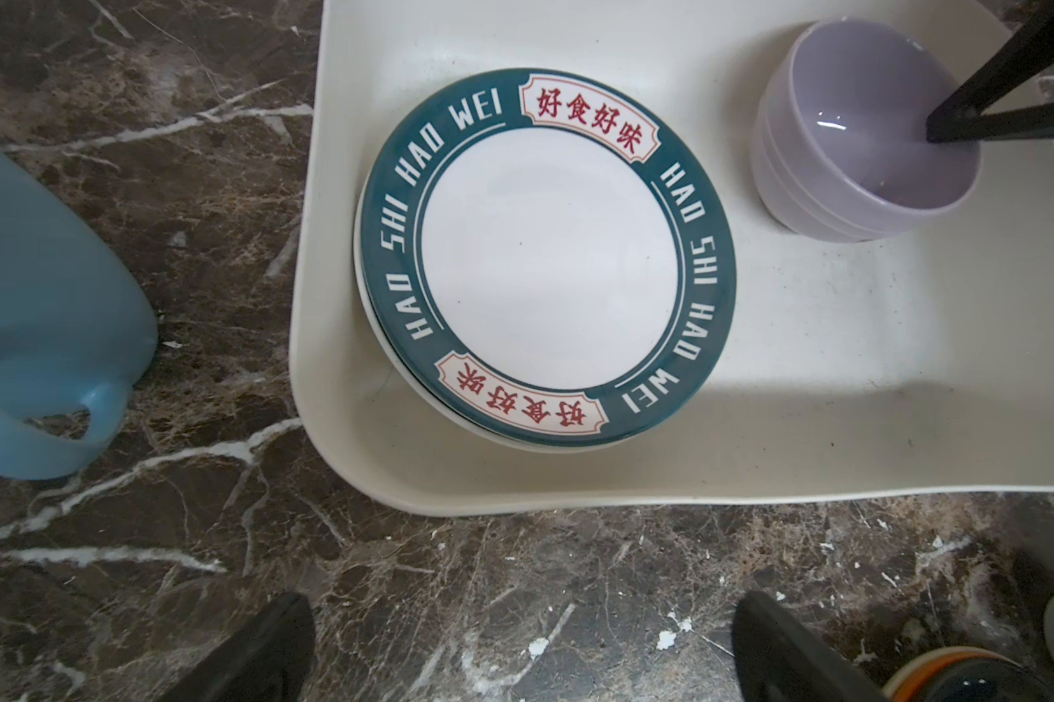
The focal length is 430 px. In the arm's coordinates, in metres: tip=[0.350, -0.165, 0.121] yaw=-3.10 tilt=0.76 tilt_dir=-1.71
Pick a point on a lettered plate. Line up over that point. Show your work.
Lettered plate: pixel (545, 246)
Where the gripper would land: (474, 562)
Gap right in the picture ≈ 0.029 m
Gap up in the picture ≈ 0.140 m
Picture right, in the arm's axes = (cos(yaw), sin(yaw)) = (cos(-3.10), sin(-3.10)) = (-0.999, -0.042)
Picture up, in the arm's axes = (-sin(yaw), cos(yaw)) = (0.042, -0.999)
Move = gap right × picture right + gap up × picture up = 0.029 × (-0.999, -0.042) + 0.140 × (0.042, -0.999) = (-0.023, -0.141) m
New position = tip + move = (0.350, -0.165) + (-0.023, -0.141) = (0.327, -0.306) m
Length of the move = √((-0.023)² + (-0.141)²) = 0.143 m
Lined up before the move (within 0.02 m)? 0.143 ≥ 0.02, so no
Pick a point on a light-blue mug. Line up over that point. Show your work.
Light-blue mug: pixel (35, 321)
Where the gripper would land: (474, 562)
Gap right in the picture ≈ -0.138 m
Gap up in the picture ≈ 0.074 m
Picture right, in the arm's axes = (cos(yaw), sin(yaw)) = (cos(-3.10), sin(-3.10)) = (-0.999, -0.042)
Picture up, in the arm's axes = (-sin(yaw), cos(yaw)) = (0.042, -0.999)
Move = gap right × picture right + gap up × picture up = -0.138 × (-0.999, -0.042) + 0.074 × (0.042, -0.999) = (0.141, -0.068) m
New position = tip + move = (0.350, -0.165) + (0.141, -0.068) = (0.491, -0.233) m
Length of the move = √(0.141² + (-0.068)²) = 0.157 m
Lined up before the move (within 0.02 m)? 0.157 ≥ 0.02, so no
